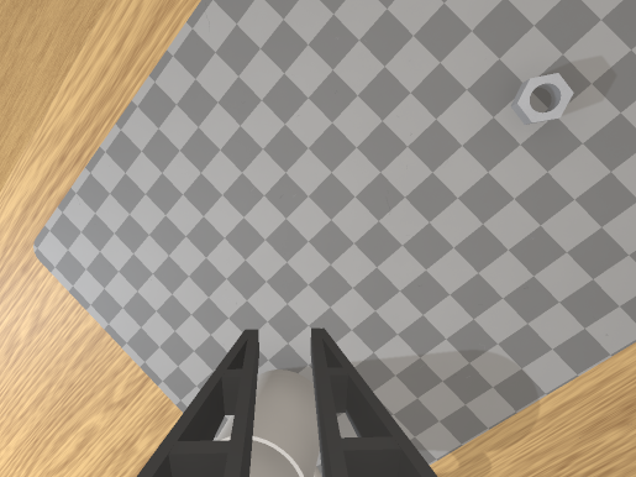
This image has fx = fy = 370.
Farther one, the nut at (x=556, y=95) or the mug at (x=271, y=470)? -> The mug.
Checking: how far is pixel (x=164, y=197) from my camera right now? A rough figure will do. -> About 30 cm.
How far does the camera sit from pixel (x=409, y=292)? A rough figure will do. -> About 28 cm.
